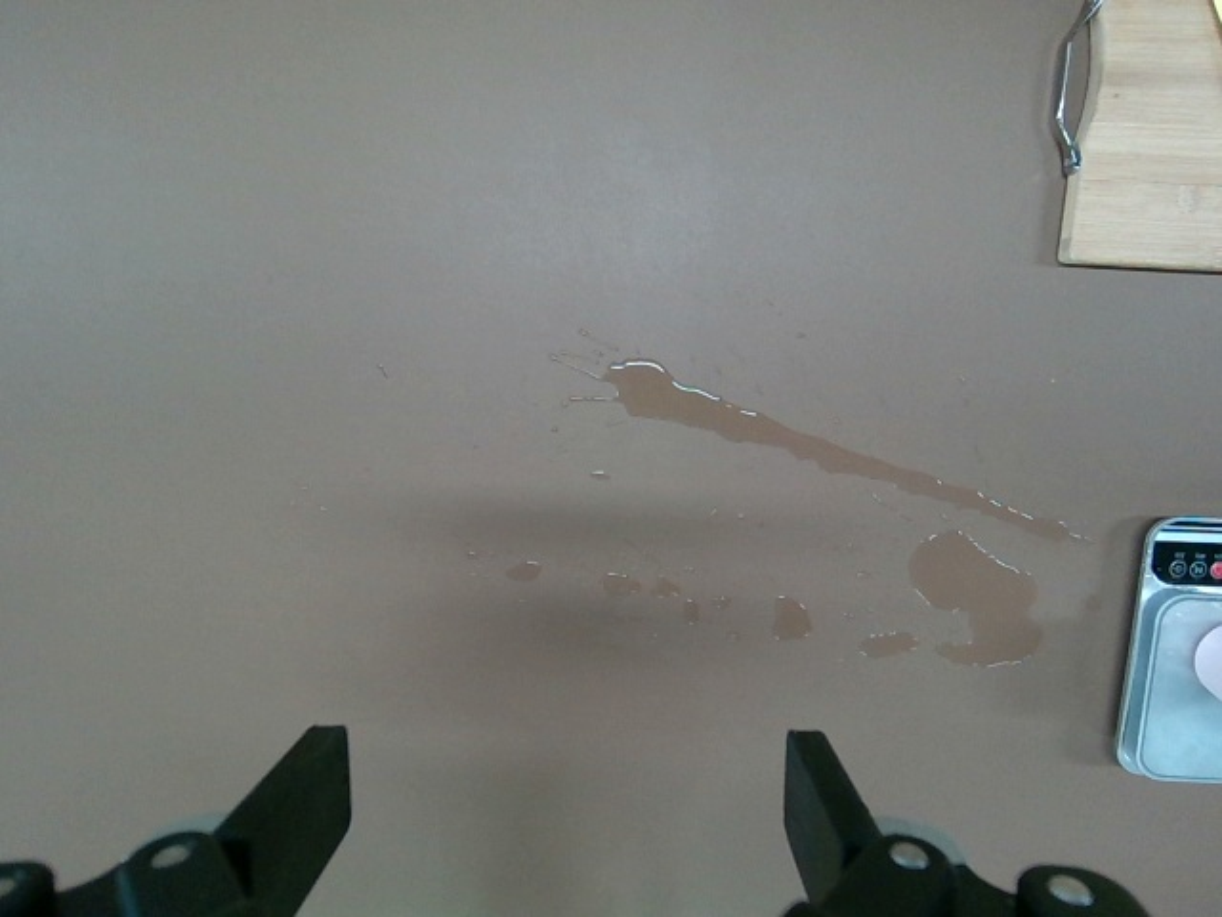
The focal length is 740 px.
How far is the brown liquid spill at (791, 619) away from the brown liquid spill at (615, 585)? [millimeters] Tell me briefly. Estimated: 139mm.
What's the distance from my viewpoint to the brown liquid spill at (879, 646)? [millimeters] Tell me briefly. 575mm.
